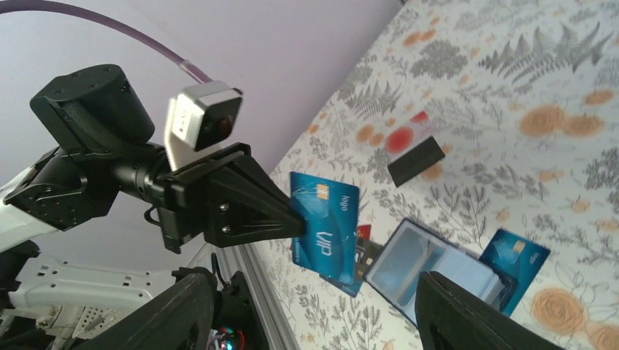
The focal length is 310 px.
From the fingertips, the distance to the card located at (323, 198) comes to 12.1cm.
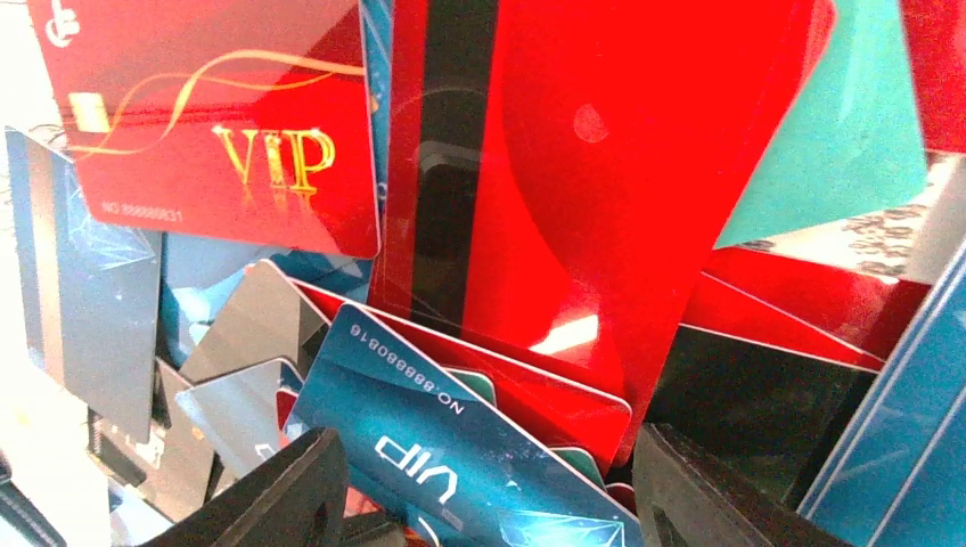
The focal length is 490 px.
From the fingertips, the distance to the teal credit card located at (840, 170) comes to 7.3cm.
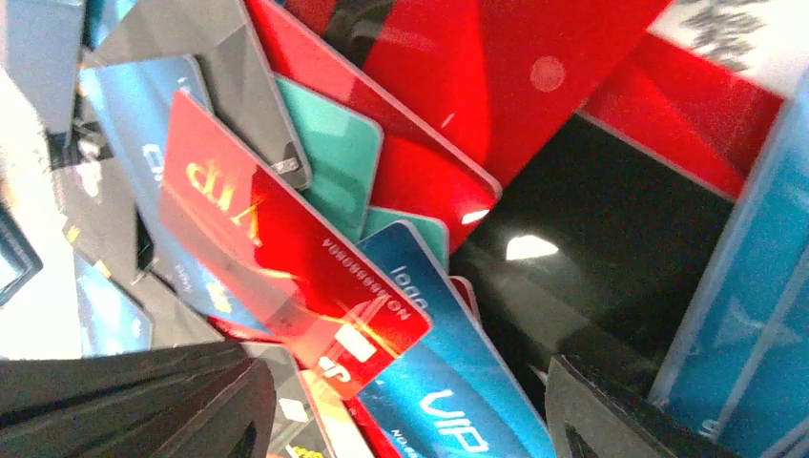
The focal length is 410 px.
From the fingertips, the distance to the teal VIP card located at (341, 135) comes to 5.7cm.
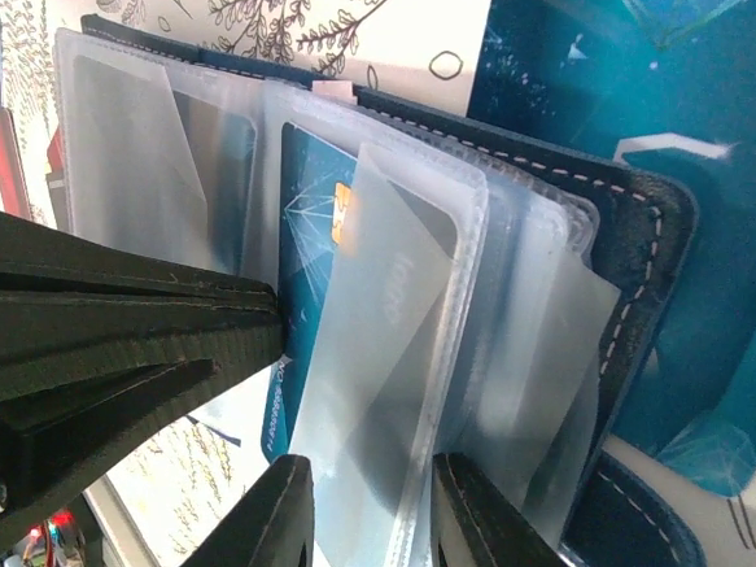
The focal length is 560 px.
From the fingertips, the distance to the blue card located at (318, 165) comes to 5.6cm.
